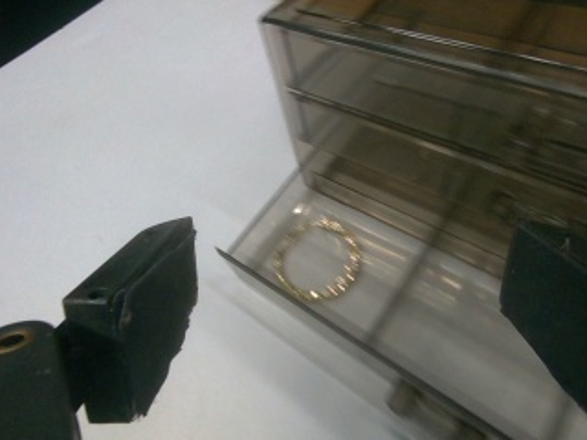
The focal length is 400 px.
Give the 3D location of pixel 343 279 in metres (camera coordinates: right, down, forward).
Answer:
(0.025, 0.030, 0.199)

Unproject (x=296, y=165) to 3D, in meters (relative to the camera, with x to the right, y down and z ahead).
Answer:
(0.002, -0.034, 0.250)

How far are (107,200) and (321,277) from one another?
157mm

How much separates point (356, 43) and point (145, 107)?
228mm

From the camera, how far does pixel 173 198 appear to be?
0.838 ft

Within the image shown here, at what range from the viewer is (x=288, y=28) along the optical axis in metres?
0.152

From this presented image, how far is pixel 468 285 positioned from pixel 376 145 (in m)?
0.079

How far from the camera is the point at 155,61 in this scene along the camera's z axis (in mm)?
356

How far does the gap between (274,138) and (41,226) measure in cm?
16.3

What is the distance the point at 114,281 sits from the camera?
0.226 feet

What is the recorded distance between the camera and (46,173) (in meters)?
0.297

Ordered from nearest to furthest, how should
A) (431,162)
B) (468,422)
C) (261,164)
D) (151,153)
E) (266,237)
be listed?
(468,422) < (431,162) < (266,237) < (261,164) < (151,153)

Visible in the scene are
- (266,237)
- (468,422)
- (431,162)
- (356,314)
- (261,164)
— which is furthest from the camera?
(261,164)

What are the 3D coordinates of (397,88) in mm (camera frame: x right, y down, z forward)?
(38, -47, 142)

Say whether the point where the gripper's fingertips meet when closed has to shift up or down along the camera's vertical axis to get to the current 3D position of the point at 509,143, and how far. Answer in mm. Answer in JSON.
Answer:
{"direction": "up", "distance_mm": 31}

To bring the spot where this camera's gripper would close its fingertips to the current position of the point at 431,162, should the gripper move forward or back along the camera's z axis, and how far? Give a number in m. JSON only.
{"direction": "forward", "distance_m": 0.045}

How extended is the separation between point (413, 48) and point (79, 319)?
0.398 ft

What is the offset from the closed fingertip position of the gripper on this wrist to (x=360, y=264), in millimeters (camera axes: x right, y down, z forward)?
(21, 16, 90)

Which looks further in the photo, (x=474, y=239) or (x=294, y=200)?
(x=294, y=200)

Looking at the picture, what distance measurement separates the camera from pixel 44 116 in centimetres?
34.1

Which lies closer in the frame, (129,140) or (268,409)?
(268,409)

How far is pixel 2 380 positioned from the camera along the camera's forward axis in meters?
0.056

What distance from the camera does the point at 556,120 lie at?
0.366 feet

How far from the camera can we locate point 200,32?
0.371 meters

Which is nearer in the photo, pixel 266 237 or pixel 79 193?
pixel 266 237

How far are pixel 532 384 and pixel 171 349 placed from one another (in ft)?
0.484

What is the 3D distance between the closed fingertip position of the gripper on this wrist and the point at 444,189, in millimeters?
72
